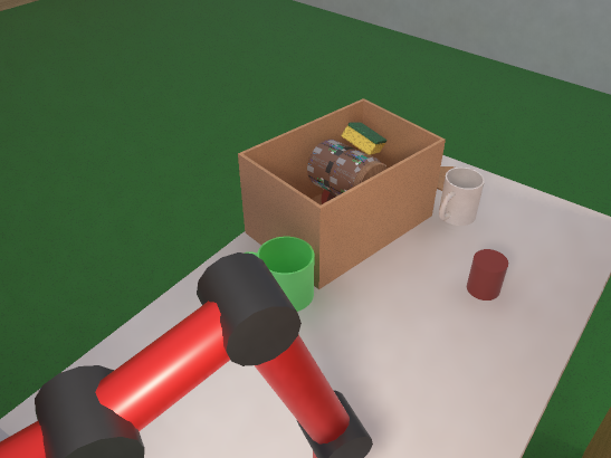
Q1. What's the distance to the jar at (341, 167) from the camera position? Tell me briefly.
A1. The camera depth at the jar at (341, 167) is 101.6 centimetres.

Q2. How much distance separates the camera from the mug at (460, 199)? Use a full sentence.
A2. The range from the camera to the mug at (460, 199) is 108.1 centimetres.

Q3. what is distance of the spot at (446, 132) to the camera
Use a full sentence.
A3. The distance between the lens and the spot at (446, 132) is 282.1 centimetres.

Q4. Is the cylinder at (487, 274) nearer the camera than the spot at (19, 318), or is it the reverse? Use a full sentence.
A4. Measured from the camera, the closer of the cylinder at (487, 274) and the spot at (19, 318) is the cylinder at (487, 274).

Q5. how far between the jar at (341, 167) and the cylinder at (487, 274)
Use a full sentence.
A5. The actual distance between the jar at (341, 167) and the cylinder at (487, 274) is close to 30.3 centimetres.

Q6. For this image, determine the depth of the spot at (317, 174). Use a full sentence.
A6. Judging by eye, the spot at (317, 174) is 105.5 centimetres from the camera.

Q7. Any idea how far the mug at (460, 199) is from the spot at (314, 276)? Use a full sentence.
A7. The actual distance between the mug at (460, 199) and the spot at (314, 276) is close to 31.8 centimetres.

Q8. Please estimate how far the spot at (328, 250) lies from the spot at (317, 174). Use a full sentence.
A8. The distance of the spot at (328, 250) from the spot at (317, 174) is about 16.7 centimetres.

